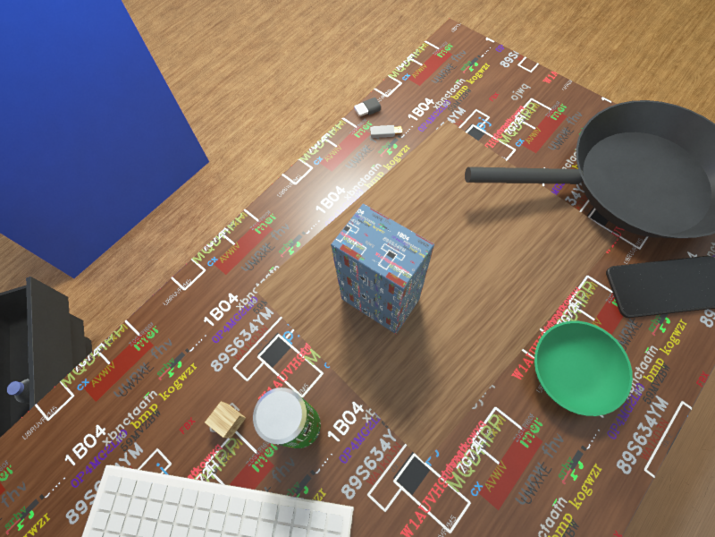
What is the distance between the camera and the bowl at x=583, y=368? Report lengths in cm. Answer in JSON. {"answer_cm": 56.9}
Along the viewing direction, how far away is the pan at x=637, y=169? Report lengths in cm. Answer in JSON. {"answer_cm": 68.7}
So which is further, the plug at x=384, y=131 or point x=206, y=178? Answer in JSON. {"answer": "point x=206, y=178"}
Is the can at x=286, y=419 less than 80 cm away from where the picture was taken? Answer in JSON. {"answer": true}
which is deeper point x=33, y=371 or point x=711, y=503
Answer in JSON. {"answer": "point x=33, y=371"}
